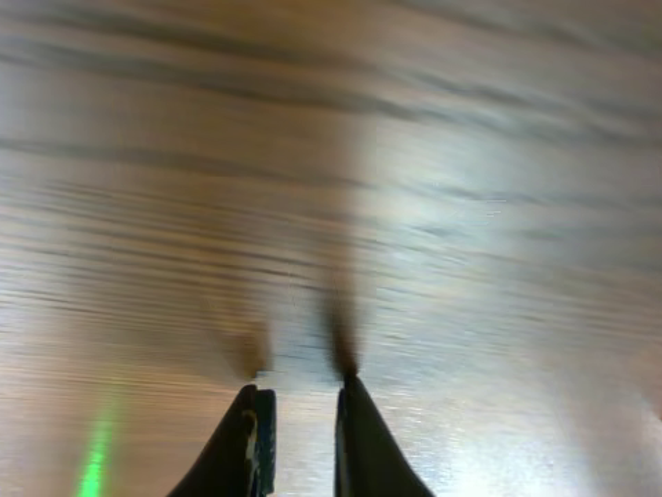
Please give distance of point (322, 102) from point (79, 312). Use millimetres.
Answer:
~53 mm
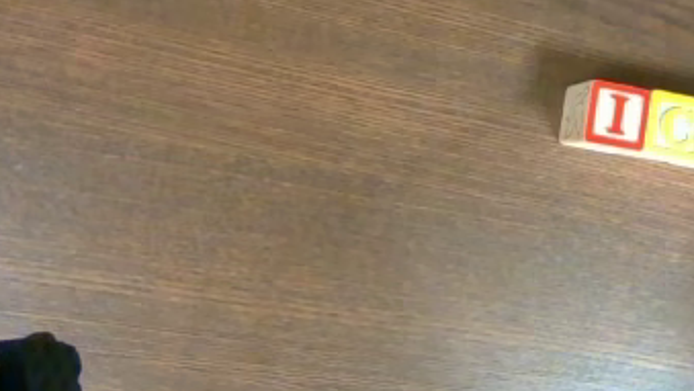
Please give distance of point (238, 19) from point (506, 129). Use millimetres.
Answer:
~140 mm
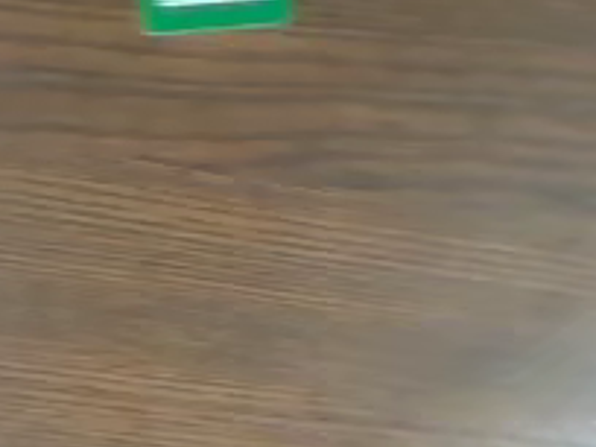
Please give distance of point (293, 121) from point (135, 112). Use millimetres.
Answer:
~38 mm
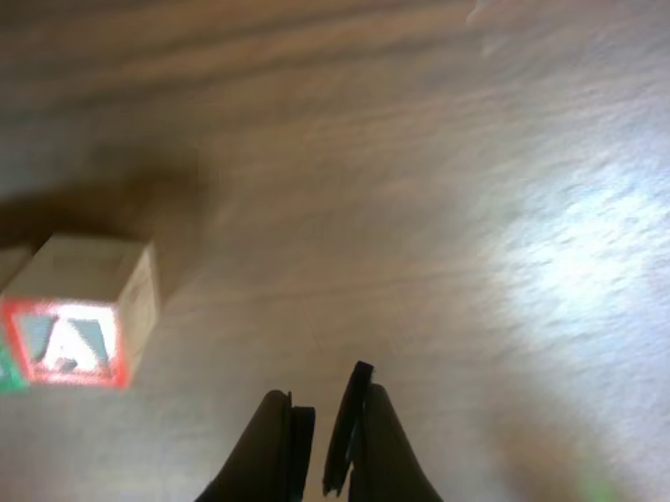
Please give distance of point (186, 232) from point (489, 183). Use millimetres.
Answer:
~88 mm
